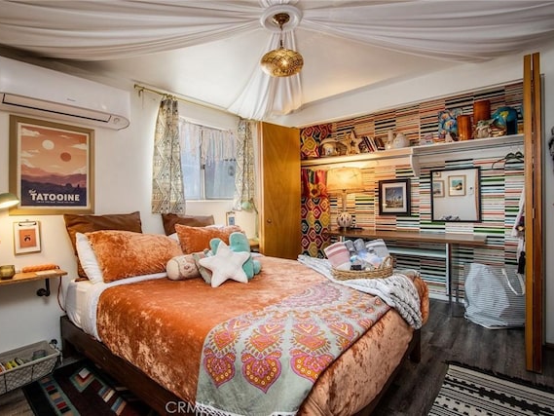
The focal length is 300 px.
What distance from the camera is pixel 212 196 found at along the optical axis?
3.64 m

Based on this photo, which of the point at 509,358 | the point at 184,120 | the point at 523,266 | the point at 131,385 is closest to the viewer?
the point at 131,385

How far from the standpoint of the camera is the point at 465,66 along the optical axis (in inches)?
119

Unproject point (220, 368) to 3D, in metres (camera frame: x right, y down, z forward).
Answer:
(-0.22, 0.63, 1.19)

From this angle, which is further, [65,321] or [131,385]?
[65,321]

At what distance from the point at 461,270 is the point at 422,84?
2.09 metres

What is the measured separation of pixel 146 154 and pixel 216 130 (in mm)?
991

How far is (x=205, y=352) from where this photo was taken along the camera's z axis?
1250 mm

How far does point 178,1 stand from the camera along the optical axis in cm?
158

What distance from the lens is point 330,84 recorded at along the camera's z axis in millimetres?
3307

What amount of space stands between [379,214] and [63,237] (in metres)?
3.49

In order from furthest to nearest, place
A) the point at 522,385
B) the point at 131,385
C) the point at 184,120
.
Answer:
the point at 184,120 > the point at 522,385 > the point at 131,385

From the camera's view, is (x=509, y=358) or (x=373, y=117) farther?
(x=373, y=117)

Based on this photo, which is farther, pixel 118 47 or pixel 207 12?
pixel 118 47

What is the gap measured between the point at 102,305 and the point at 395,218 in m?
3.35

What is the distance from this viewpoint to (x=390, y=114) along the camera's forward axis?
3.86m

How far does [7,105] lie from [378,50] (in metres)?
2.86

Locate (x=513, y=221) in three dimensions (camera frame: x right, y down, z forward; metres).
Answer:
(2.40, 0.14, 3.18)

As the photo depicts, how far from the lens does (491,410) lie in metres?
1.74

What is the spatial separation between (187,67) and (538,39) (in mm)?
2696

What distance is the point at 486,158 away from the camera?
10.8 ft

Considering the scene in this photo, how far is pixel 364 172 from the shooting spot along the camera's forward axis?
4133 millimetres

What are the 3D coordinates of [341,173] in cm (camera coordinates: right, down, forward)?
(81, -43, 389)
